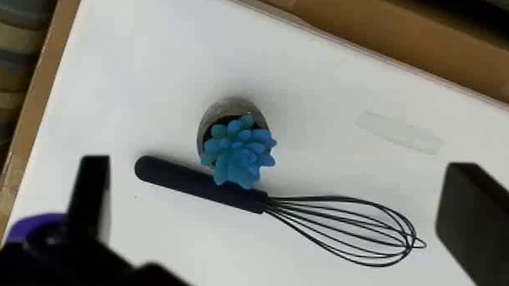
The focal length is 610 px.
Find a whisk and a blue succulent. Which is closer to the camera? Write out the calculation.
Whisk: pixel (364, 234), depth ≈ 59.1 cm
Blue succulent: pixel (239, 144), depth ≈ 48.2 cm
Compare the depths: 48.2 < 59.1
Answer: blue succulent
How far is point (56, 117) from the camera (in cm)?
56.2
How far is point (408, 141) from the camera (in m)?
0.55
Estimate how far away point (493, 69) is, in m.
0.56
